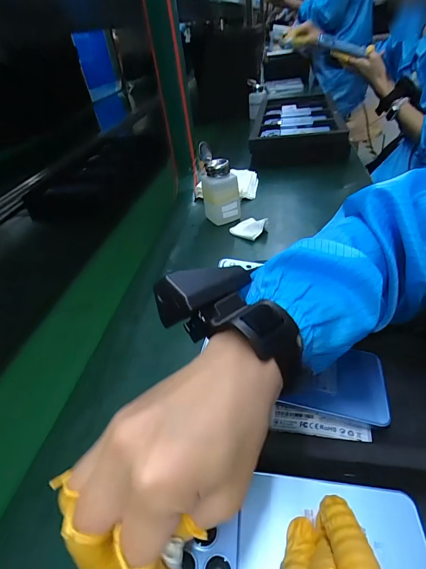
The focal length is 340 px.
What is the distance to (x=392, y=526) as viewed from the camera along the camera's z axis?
0.217 m

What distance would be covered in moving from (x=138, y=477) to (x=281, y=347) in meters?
0.098

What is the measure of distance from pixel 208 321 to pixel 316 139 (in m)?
0.652

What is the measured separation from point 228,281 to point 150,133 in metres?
0.920

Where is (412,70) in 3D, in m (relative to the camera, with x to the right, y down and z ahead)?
(0.461, -0.494, 0.789)

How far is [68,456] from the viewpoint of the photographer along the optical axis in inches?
11.63

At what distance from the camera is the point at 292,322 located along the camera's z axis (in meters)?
0.209

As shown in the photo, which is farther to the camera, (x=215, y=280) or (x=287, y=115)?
(x=287, y=115)

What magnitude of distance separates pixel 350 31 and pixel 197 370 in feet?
4.932

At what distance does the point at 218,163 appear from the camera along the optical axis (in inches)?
21.62

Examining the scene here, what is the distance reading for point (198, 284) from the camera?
0.741 ft

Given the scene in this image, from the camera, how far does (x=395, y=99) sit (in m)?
0.804

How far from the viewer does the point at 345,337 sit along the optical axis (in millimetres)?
225

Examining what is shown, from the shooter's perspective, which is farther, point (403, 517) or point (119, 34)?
point (119, 34)

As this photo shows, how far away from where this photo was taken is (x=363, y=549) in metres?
0.162

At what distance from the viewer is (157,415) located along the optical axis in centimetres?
16.2

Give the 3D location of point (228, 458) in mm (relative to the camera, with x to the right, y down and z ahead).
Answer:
(7, 80, 158)

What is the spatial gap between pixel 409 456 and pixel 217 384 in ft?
0.527

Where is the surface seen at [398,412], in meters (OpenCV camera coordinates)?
(0.155, 0.107, 0.286)

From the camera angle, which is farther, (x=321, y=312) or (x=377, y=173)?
(x=377, y=173)

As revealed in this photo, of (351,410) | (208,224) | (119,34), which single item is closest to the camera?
(351,410)

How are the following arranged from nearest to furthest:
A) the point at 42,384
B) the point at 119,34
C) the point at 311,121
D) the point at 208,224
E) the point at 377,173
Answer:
the point at 42,384
the point at 208,224
the point at 311,121
the point at 377,173
the point at 119,34
